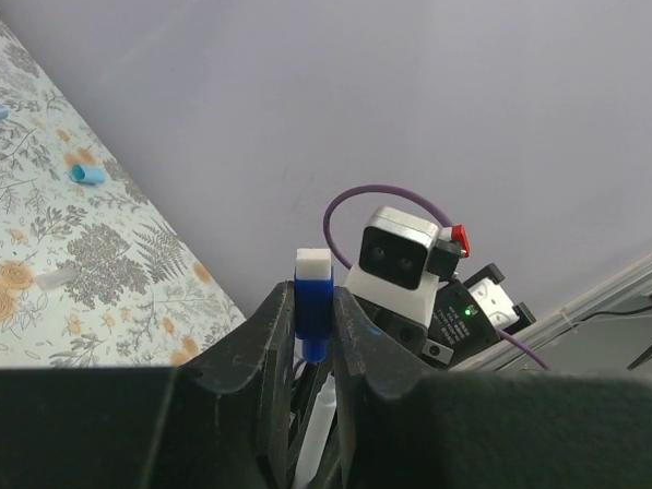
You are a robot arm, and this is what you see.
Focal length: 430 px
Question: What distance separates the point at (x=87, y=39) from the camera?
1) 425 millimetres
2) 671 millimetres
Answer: 2) 671 millimetres

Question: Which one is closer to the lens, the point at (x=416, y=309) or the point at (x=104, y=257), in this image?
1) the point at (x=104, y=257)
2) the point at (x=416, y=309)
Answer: 2) the point at (x=416, y=309)

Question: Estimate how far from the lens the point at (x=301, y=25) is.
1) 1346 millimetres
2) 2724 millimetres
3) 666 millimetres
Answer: 3) 666 millimetres

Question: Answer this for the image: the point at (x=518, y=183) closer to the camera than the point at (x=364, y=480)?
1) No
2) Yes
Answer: 1) No

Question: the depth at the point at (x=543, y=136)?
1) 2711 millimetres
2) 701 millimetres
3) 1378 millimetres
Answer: 2) 701 millimetres

